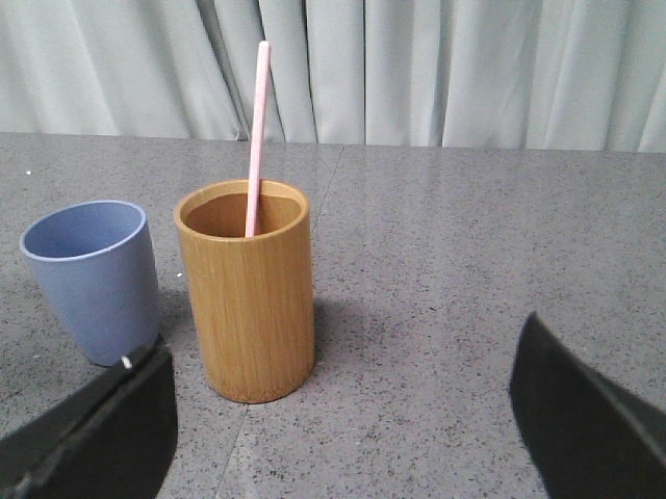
Q: From the tips of the fingers, how far forward along the approach axis is the thin pink-white chopstick at (264,47) (cm)?
A: 25.6 cm
Q: how much do we shift the wrist sideways to center the fingers on the bamboo cylinder at (251,283)
In cm, please.
A: left by 4.9 cm
Q: Homework: given the wrist camera view, must the robot's hand move up or down to point directly at the thin pink-white chopstick at (264,47)?
A: up
Q: Estimate how far the blue cup at (81,234) sits to the left or right of the gripper tips. In cm, please.
A: left by 18.5 cm
Q: Do you need to move left to be aligned with the thin pink-white chopstick at (264,47)? (yes/no)
A: yes
Q: From the tips of the fingers, how far forward along the approach axis is the blue cup at (81,234) (cm)?
A: 25.2 cm
